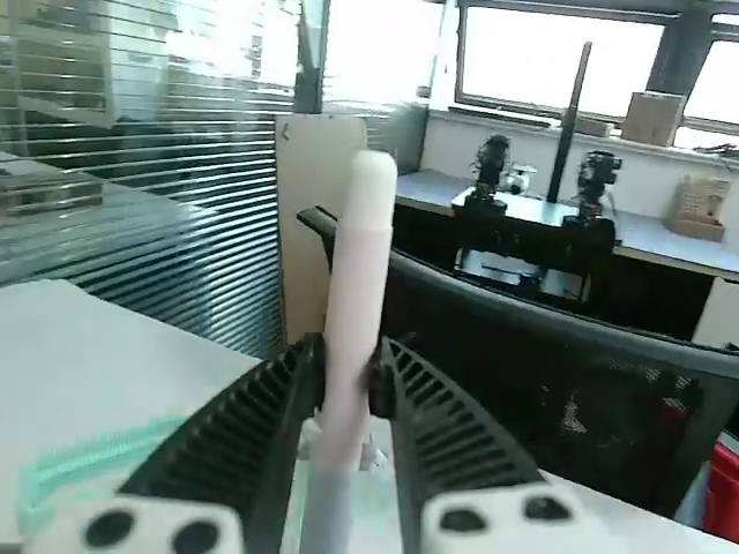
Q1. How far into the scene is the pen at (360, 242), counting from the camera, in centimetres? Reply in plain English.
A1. From the lens, the pen at (360, 242) is about 12.1cm away.

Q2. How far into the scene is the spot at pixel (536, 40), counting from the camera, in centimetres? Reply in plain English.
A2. From the lens, the spot at pixel (536, 40) is about 210.8cm away.

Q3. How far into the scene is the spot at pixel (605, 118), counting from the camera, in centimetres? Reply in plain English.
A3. From the lens, the spot at pixel (605, 118) is about 205.8cm away.

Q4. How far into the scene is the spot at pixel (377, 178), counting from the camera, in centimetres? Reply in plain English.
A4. From the lens, the spot at pixel (377, 178) is about 12.0cm away.

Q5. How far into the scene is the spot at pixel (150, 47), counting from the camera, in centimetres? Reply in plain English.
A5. From the lens, the spot at pixel (150, 47) is about 89.1cm away.

